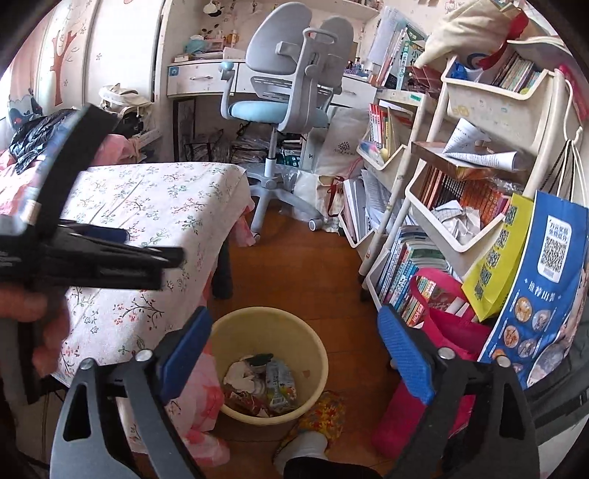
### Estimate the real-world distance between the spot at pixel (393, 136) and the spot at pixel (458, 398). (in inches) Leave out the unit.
30.9

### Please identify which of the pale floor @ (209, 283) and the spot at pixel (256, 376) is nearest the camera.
not found

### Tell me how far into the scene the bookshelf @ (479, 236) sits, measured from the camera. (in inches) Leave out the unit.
12.0

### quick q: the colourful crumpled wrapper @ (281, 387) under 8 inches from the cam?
no

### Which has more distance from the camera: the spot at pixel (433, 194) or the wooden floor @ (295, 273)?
wooden floor @ (295, 273)

